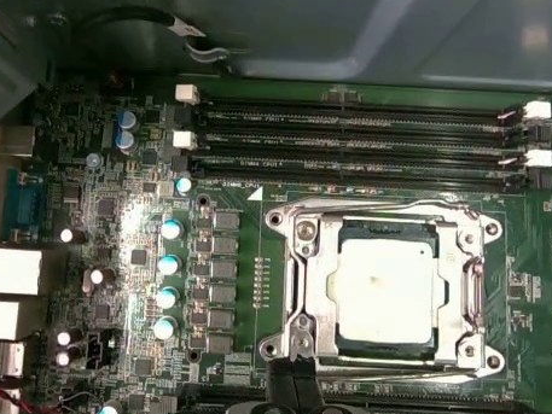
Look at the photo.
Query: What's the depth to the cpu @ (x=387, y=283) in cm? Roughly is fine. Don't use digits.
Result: Twenty centimetres
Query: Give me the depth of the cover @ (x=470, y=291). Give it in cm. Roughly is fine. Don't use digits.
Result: Twenty-one centimetres
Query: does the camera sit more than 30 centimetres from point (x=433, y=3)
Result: No
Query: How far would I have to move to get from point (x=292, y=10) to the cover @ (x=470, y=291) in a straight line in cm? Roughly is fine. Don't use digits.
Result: Thirteen centimetres
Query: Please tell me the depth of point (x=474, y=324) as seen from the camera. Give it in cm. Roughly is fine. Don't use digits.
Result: Twenty-one centimetres
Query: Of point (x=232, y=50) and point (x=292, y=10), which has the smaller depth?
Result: Point (x=292, y=10)
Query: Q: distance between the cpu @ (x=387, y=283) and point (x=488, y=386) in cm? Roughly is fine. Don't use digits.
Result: Six centimetres
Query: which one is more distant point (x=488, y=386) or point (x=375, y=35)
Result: Point (x=488, y=386)
